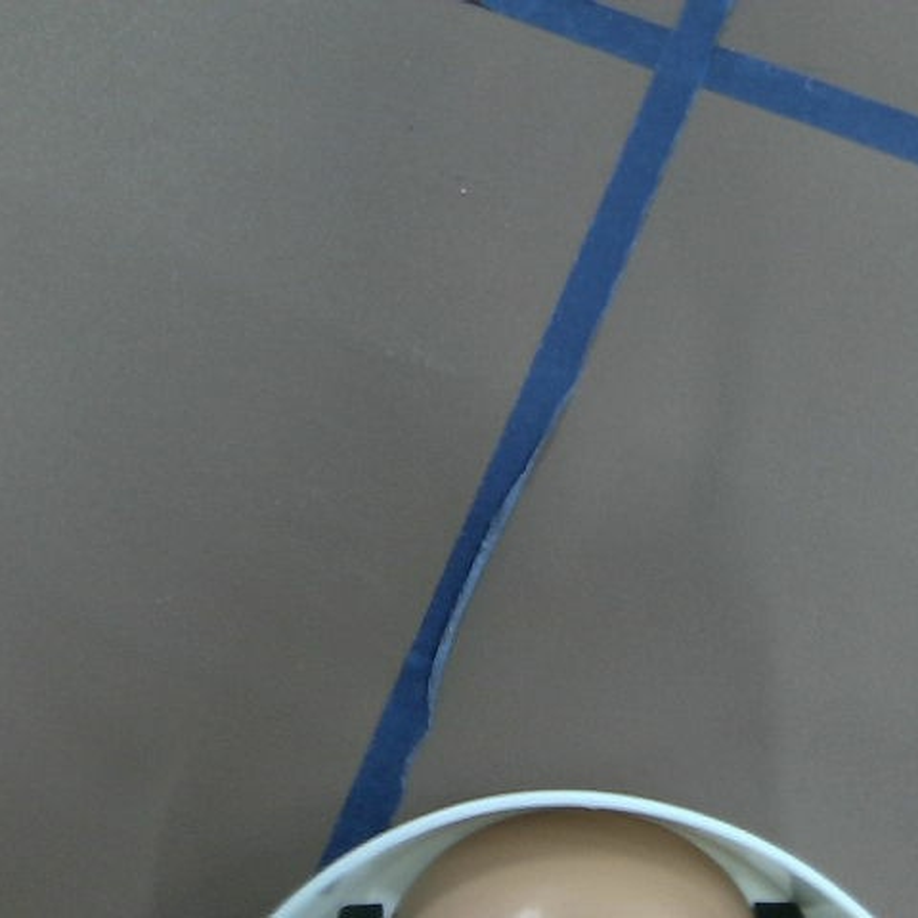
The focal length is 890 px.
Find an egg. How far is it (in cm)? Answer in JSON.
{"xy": [553, 861], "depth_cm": 14.1}
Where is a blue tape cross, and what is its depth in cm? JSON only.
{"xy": [681, 65], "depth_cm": 19.1}
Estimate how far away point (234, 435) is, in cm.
18.4
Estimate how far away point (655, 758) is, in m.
0.174
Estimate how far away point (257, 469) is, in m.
0.183
